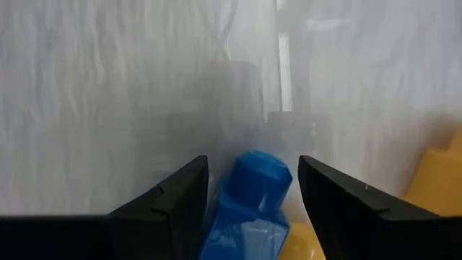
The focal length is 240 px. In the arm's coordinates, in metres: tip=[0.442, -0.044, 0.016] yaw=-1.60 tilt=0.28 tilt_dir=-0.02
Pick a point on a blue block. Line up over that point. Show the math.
Blue block: pixel (254, 191)
Spot straight below the gripper: (253, 168)
Error right in the image ≈ -0.001 m
Error up in the image ≈ -0.007 m
Image right, in the arm's axes = (cos(yaw), sin(yaw)) = (cos(-1.60), sin(-1.60)) = (-0.029, -1.000)
Image up, in the arm's axes = (-sin(yaw), cos(yaw)) = (1.000, -0.029)
Move = error right * image right + error up * image up = -0.001 * (-0.029, -1.000) + (-0.007) * (1.000, -0.029) = (-0.007, 0.001) m
Goal = tip + move = (0.442, -0.044) + (-0.007, 0.001) = (0.435, -0.043) m
Distance to move = sqrt((-0.007)^2 + 0.001^2) = 0.007 m
Lined up before moving (within 0.02 m)? 0.007 < 0.02, so yes
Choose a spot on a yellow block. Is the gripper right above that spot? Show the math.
Yellow block: pixel (441, 173)
Spot straight below the gripper: (253, 168)
Error right in the image ≈ 0.090 m
Error up in the image ≈ -0.003 m
Image right, in the arm's axes = (cos(yaw), sin(yaw)) = (cos(-1.60), sin(-1.60)) = (-0.029, -1.000)
Image up, in the arm's axes = (-sin(yaw), cos(yaw)) = (1.000, -0.029)
Move = error right * image right + error up * image up = 0.090 * (-0.029, -1.000) + (-0.003) * (1.000, -0.029) = (-0.006, -0.090) m
Goal = tip + move = (0.442, -0.044) + (-0.006, -0.090) = (0.436, -0.134) m
Distance to move = sqrt((-0.006)^2 + (-0.090)^2) = 0.090 m
Lined up (within 0.02 m)? 0.090 >= 0.02, so no
